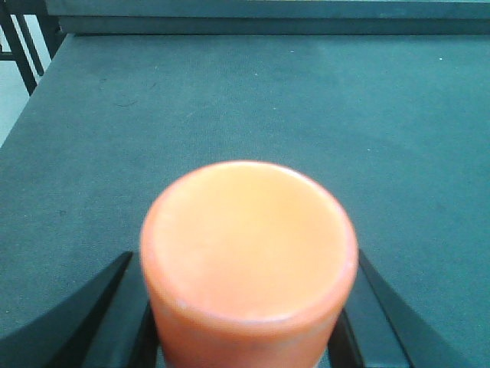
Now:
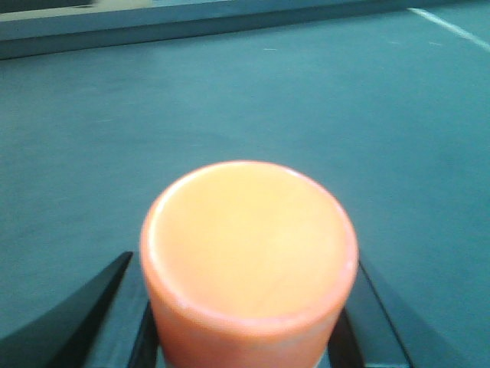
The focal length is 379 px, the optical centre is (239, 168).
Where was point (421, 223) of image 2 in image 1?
[417, 218]
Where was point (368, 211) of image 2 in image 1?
[364, 207]
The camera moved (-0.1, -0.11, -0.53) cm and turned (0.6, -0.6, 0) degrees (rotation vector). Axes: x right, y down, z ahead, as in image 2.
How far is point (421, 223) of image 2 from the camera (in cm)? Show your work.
Same point in image 1: (417, 218)
Lens distortion: small
With the camera's turn undone = (417, 218) rotated by (-0.6, 0.6, 0) degrees = (422, 222)
Parallax in x = 422 - 421 = 1 px, too small to triangulate
Estimated depth ≈ 49.0 cm
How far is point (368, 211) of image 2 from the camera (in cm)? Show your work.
Same point in image 1: (364, 207)
Lens distortion: small
With the camera's turn undone = (364, 207) rotated by (-0.6, 0.6, 0) degrees = (369, 211)
Parallax in x = 369 - 368 = 1 px, too small to triangulate
Estimated depth ≈ 50.3 cm
